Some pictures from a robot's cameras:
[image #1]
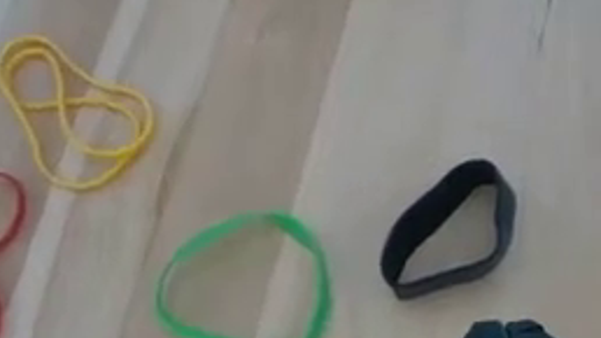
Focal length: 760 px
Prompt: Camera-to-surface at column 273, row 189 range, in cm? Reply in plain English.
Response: Measured from the camera, the surface at column 273, row 189 is 27.8 centimeters away.

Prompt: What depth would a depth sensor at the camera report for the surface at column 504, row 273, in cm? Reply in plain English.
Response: The distance between the camera and the surface at column 504, row 273 comes out to 24.7 centimeters.

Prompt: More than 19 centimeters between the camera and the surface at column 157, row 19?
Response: Yes.

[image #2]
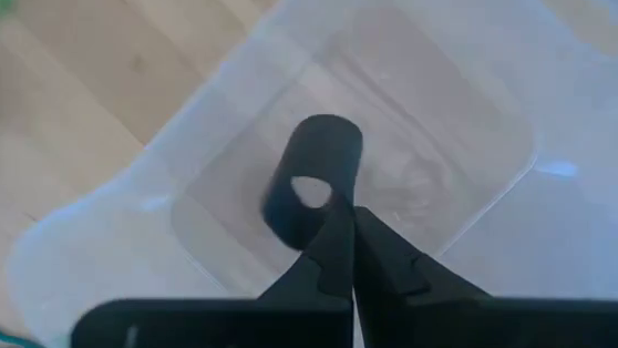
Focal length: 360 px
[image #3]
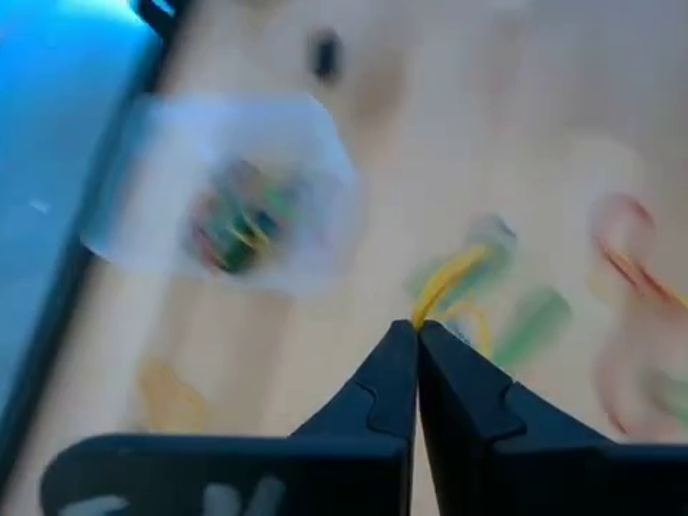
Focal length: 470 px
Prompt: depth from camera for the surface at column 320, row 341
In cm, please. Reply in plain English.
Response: The scene depth at the surface at column 320, row 341 is 36.5 centimeters.

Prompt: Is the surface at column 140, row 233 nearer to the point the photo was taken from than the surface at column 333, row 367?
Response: No.

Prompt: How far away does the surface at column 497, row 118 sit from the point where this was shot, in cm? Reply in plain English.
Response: The estimated depth of the surface at column 497, row 118 from the camera is 36.5 centimeters.

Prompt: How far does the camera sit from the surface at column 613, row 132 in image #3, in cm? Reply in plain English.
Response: The image puts the surface at column 613, row 132 in image #3 at a depth of 32.8 centimeters.

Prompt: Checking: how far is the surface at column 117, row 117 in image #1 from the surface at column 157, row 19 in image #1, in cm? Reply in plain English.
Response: The surface at column 117, row 117 in image #1 and the surface at column 157, row 19 in image #1 sit about 4.3 centimeters from each other.

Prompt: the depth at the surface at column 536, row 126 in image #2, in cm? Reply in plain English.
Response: From the lens, the surface at column 536, row 126 in image #2 is about 17.4 centimeters away.

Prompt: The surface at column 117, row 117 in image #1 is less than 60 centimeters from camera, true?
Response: Yes.

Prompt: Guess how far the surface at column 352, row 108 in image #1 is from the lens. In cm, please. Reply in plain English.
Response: The depth of the surface at column 352, row 108 in image #1 is 28.2 centimeters.

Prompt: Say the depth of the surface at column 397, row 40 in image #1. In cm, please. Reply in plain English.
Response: The surface at column 397, row 40 in image #1 is at a depth of 28.7 centimeters.

